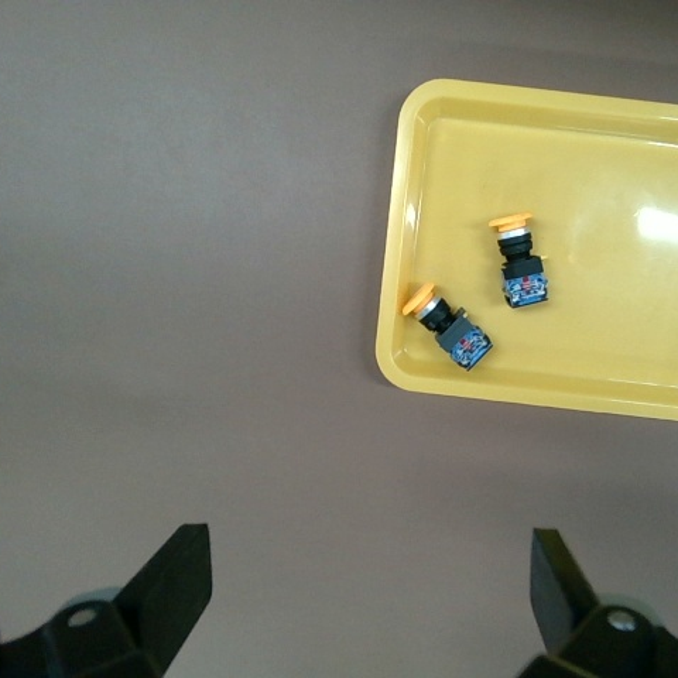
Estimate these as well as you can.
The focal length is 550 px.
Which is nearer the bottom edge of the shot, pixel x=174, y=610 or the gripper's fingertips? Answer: Pixel x=174, y=610 is nearer the bottom of the shot than the gripper's fingertips.
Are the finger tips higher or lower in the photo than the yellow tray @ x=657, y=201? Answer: The finger tips are lower in the photo.
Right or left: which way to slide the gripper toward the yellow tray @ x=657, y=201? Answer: Right, I think.
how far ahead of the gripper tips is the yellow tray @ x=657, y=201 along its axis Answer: About 13.2 in along the axis.
